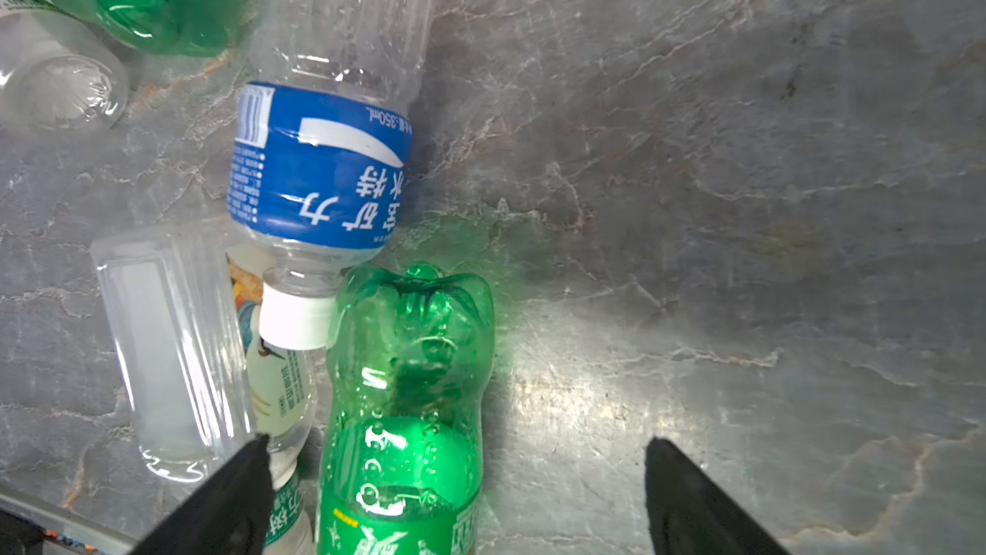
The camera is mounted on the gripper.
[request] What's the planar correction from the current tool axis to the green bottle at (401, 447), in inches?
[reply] left: 0.7 inches, then down: 1.5 inches
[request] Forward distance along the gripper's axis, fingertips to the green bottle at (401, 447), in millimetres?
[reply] 33 millimetres
